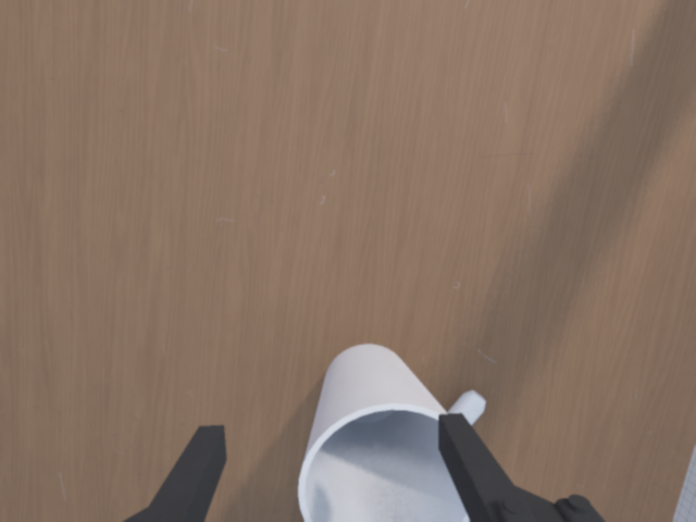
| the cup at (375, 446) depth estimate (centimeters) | 28.0 |
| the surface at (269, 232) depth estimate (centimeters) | 27.8 |
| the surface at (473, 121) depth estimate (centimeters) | 27.3 |
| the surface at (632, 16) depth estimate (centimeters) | 26.8 |
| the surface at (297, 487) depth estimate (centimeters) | 31.3 |
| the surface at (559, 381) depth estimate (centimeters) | 31.1 |
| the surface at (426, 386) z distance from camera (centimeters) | 30.5 |
